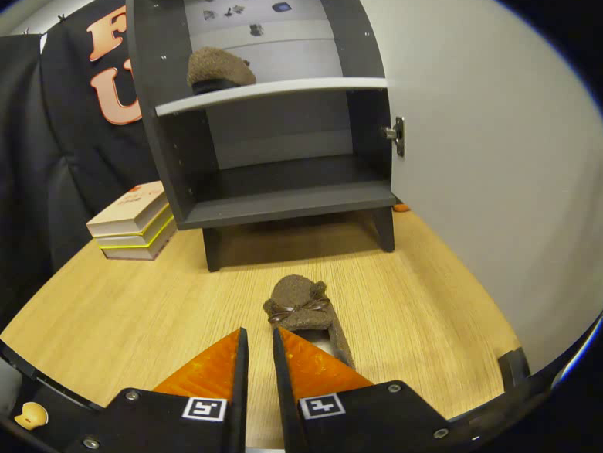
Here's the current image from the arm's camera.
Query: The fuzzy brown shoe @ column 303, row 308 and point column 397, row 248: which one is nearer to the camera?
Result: the fuzzy brown shoe @ column 303, row 308
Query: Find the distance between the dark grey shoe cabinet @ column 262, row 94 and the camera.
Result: 26.2 centimeters
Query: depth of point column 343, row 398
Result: 6.5 centimeters
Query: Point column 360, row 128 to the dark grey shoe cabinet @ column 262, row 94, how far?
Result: 27.2 centimeters
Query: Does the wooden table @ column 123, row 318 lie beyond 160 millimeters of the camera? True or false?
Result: true
